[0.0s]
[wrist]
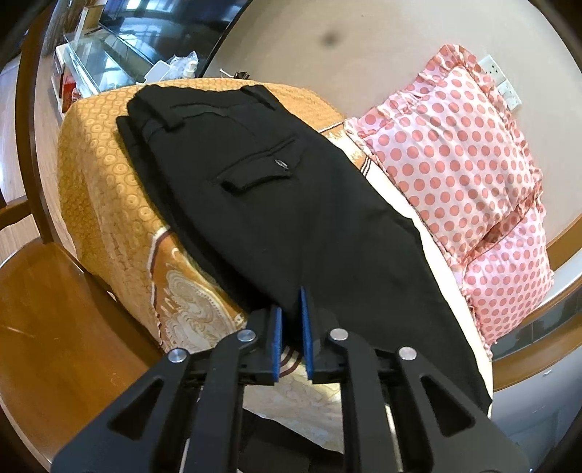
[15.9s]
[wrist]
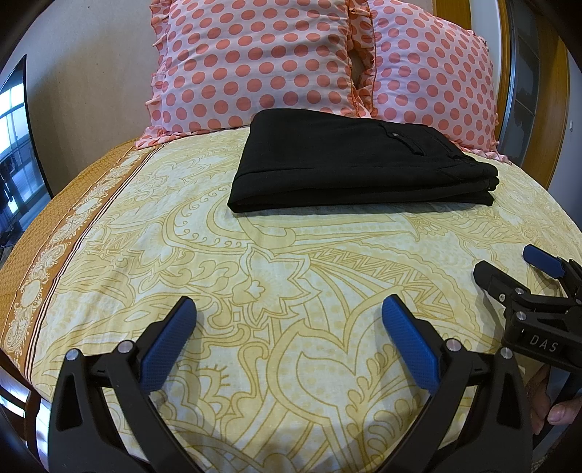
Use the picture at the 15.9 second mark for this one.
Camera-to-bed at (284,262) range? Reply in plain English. About 142 mm.
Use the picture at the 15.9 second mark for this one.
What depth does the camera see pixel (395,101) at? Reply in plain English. 380 mm from the camera.
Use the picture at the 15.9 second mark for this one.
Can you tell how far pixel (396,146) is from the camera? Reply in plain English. I'd say 249 mm.
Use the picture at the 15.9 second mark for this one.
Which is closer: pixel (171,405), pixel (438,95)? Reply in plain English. Pixel (171,405) is closest.
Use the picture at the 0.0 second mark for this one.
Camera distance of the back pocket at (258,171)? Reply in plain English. 146 mm from the camera.
